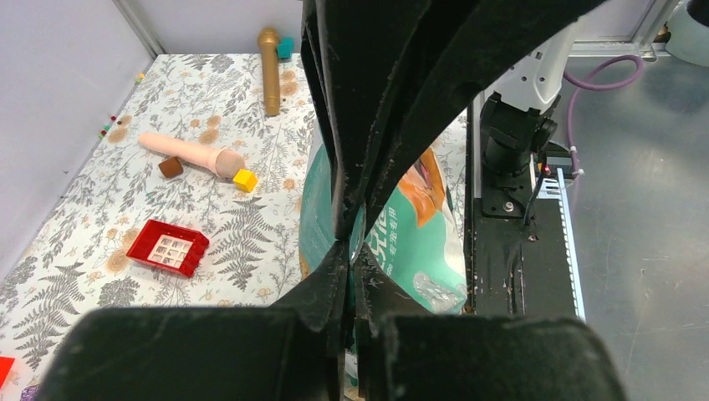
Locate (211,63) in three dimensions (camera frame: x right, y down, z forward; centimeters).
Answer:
(-32.5, -31.4, 79.9)

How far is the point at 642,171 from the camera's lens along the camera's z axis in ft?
1.71

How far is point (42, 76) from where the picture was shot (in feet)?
2.04

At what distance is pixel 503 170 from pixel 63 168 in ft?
2.57

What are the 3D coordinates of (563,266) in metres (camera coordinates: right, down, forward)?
(0.269, 0.081, 0.462)

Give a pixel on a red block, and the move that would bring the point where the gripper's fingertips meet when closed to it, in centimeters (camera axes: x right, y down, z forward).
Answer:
[171, 247], offset (-28.5, 4.9, 40.8)

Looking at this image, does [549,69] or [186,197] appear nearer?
[549,69]

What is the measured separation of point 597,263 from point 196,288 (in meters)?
0.55

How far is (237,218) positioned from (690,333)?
60.9 cm

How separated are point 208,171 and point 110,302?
25.1 cm

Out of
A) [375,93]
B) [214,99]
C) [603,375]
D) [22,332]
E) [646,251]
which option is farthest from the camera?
[214,99]

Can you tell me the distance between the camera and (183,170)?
64.2 cm

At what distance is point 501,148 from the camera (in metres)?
0.49

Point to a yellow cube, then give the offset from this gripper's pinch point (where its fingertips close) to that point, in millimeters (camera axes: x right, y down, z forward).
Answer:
(244, 179), offset (-179, -59, 432)

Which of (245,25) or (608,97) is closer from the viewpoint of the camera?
(608,97)

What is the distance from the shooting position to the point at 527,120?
420 millimetres

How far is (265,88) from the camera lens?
0.69 meters

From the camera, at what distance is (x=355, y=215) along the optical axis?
0.13 metres

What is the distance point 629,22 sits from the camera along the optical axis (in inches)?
25.53

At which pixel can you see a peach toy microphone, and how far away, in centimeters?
[189,152], 61.7 centimeters
